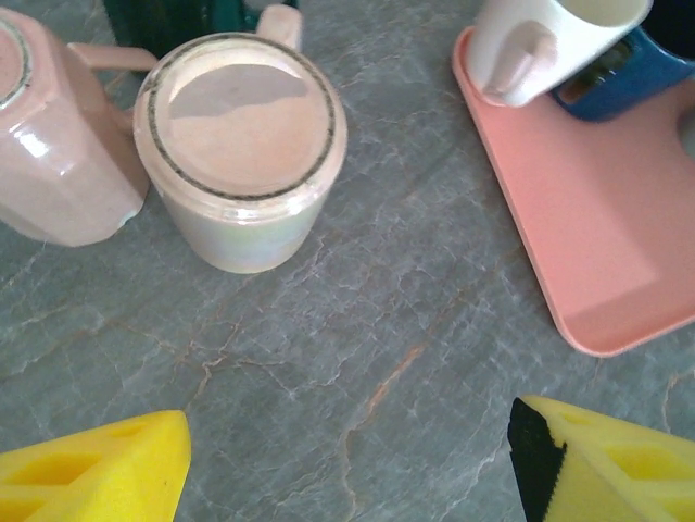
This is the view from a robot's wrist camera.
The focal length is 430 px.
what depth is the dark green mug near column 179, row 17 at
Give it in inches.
8.8
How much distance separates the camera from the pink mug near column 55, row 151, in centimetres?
17.3
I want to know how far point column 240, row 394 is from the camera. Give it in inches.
10.0
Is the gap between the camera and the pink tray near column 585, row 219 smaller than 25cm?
no
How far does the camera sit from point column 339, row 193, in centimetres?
29.5
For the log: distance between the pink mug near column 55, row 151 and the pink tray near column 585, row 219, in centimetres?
34.6
